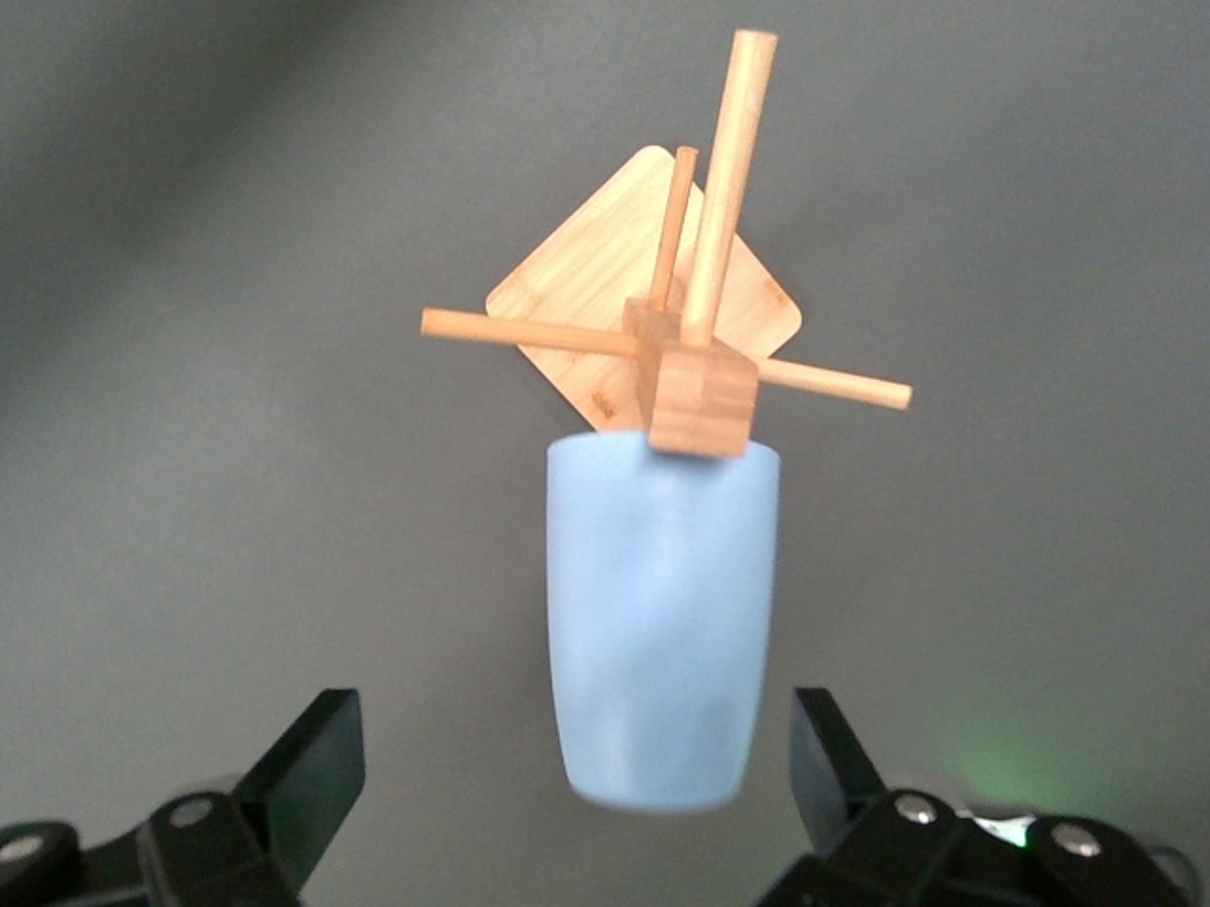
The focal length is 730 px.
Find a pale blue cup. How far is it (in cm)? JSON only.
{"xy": [662, 543], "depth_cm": 20.7}
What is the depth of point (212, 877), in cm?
8.9
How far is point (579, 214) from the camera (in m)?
0.489
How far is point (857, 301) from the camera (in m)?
0.514
